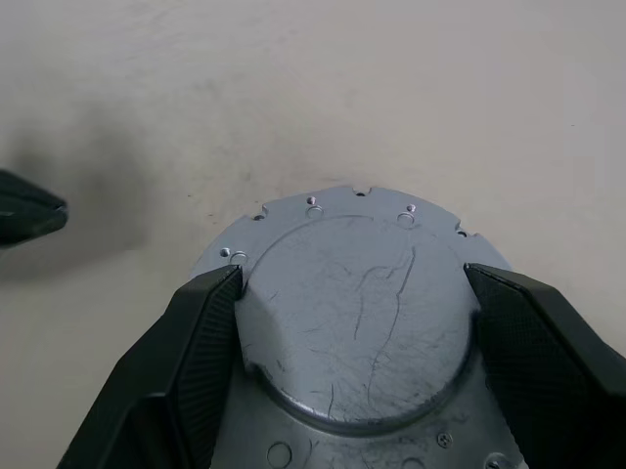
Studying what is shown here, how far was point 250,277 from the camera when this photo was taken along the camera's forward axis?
0.321 feet

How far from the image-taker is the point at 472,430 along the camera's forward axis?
3.08 inches

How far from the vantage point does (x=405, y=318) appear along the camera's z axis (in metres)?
0.089

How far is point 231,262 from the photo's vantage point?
0.105 metres

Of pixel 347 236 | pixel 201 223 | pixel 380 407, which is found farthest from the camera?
pixel 201 223

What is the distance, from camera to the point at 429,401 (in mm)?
79

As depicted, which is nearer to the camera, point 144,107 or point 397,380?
point 397,380

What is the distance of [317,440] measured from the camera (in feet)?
0.252

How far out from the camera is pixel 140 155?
0.170m

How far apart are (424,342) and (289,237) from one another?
1.69 inches

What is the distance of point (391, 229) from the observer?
0.104 metres

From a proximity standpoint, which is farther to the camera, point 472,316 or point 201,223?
point 201,223

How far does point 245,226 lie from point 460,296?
0.061 metres

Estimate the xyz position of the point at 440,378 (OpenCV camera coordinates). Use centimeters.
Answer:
(2.8, 3.0, 8.1)

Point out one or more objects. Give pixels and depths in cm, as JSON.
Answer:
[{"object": "lid", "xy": [357, 322], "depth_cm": 8.8}]

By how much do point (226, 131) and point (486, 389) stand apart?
149 millimetres

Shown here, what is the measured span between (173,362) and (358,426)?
3.9 cm

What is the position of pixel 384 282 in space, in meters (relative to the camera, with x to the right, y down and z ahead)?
(0.019, 0.012, 0.094)
